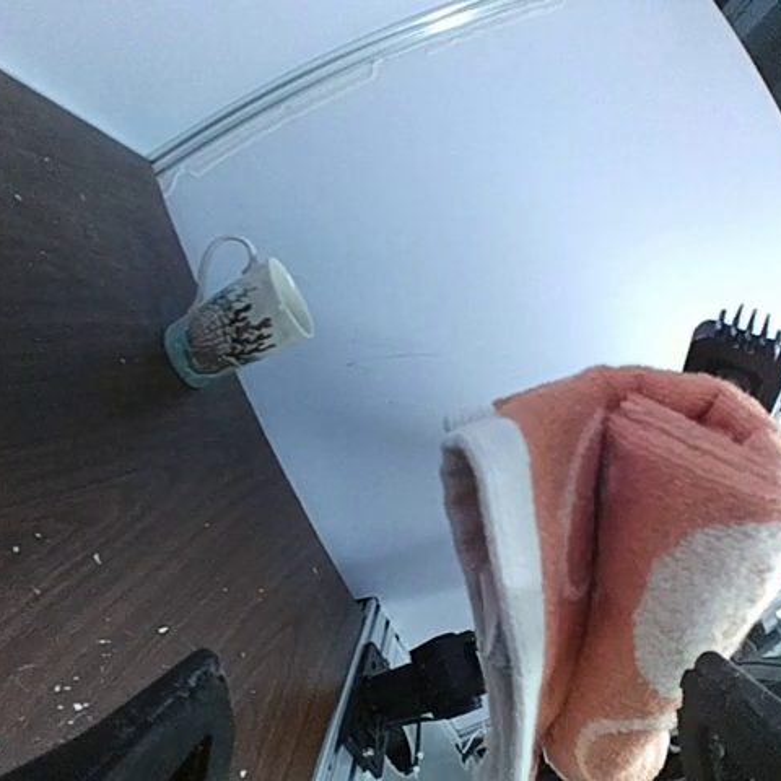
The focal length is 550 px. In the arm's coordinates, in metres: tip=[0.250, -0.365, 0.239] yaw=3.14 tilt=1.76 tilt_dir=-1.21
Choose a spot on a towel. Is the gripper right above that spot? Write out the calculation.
Towel: pixel (630, 508)
Spot straight below the gripper: (457, 690)
Offset right in the picture ≈ -0.008 m, after correcting for the viewing angle (in raw pixels, the point is right of the landing spot)
Offset up in the picture ≈ 0.023 m
Picture right, in the arm's axes = (cos(yaw), sin(yaw)) = (cos(3.14), sin(3.14)) = (-1.000, 0.002)
Picture up, in the arm's axes = (-sin(yaw), cos(yaw)) = (-0.002, -1.000)
Move = offset right × picture right + offset up × picture up = -0.008 × (-1.000, 0.002) + 0.023 × (-0.002, -1.000) = (0.008, -0.023) m
Target = tip + move = (0.250, -0.365) + (0.008, -0.023) = (0.258, -0.388) m
Length of the move = √(0.008² + (-0.023)²) = 0.024 m
Lined up (within 0.02 m)? 0.024 ≥ 0.02, so no
